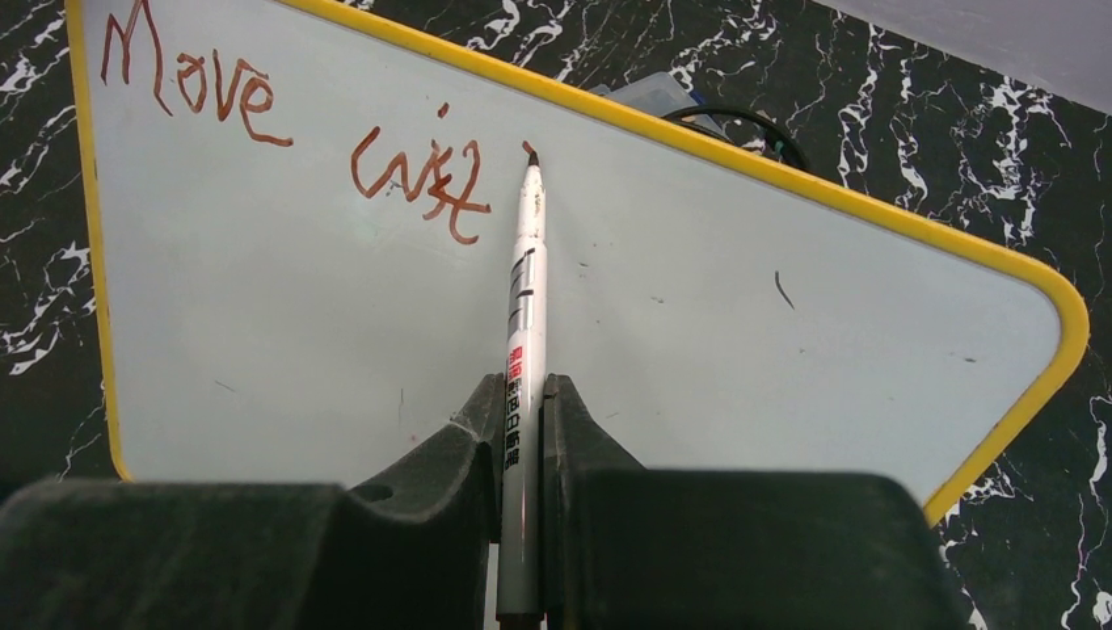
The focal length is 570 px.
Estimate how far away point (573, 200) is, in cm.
17.7
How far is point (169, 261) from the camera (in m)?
0.234
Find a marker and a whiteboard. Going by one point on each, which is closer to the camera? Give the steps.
Marker: pixel (526, 587), depth ≈ 9.9 cm
Whiteboard: pixel (794, 328), depth ≈ 17.4 cm
Comparison: 9.9 < 17.4
Closer to the camera: marker
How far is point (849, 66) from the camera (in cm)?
53.4
